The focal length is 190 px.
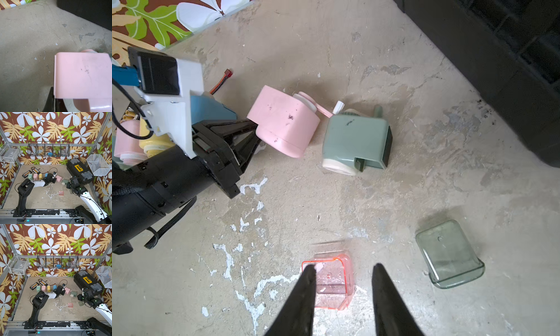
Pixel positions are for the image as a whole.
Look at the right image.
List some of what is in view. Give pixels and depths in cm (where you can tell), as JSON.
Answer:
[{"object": "boxy pink plastic pencil sharpener", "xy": [284, 122], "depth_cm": 24.9}, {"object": "clear pink plastic tray", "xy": [333, 287]}, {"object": "clear grey-green plastic tray", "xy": [449, 256]}]

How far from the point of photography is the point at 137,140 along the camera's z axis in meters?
0.361

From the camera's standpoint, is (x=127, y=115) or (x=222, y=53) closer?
(x=222, y=53)

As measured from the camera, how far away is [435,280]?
0.197 meters

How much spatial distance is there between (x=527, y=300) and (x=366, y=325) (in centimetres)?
17.6

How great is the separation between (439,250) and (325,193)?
162mm

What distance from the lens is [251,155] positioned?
0.275 metres

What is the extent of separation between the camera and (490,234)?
0.209 m

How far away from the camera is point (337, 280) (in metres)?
0.259

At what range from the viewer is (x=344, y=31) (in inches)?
12.92

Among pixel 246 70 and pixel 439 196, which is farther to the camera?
pixel 246 70

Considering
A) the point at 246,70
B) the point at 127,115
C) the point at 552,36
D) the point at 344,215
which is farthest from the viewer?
the point at 127,115

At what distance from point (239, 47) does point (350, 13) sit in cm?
25.2

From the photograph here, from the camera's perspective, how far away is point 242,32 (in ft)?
1.390

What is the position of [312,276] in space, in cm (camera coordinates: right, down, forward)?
(-1.1, 4.6, 8.7)

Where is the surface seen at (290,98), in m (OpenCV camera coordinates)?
(-0.060, -0.086, 0.253)

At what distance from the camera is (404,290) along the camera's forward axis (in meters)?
0.230

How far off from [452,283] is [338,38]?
1.211 ft
